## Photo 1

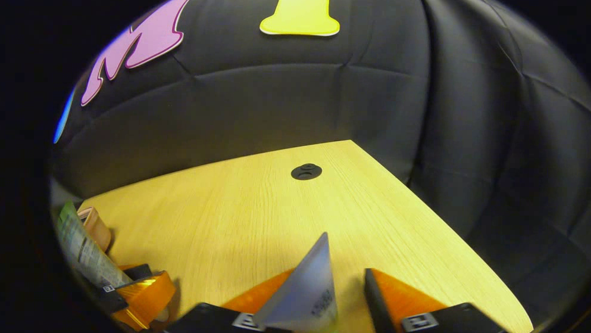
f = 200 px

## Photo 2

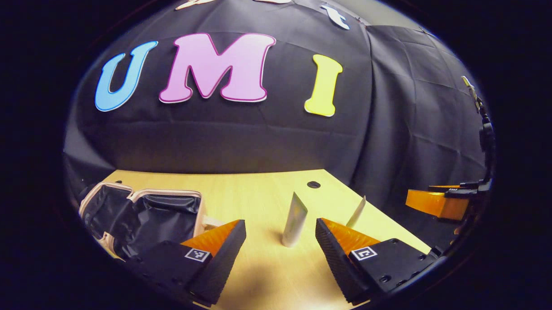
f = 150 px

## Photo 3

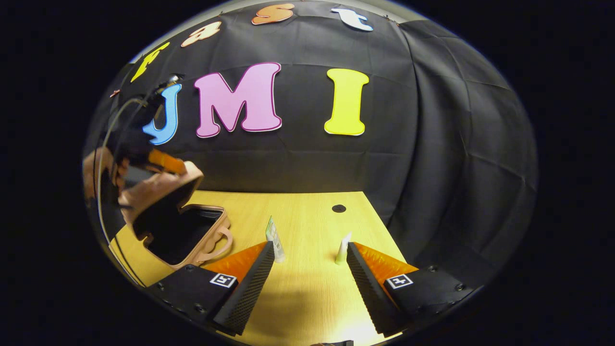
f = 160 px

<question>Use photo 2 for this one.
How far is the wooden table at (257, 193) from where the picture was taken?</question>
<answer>45.4 centimetres</answer>
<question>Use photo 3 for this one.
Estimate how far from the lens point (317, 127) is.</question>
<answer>54.8 centimetres</answer>
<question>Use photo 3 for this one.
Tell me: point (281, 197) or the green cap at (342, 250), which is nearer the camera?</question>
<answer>The green cap at (342, 250)</answer>
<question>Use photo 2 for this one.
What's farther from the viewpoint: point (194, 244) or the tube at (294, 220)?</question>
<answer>The tube at (294, 220)</answer>
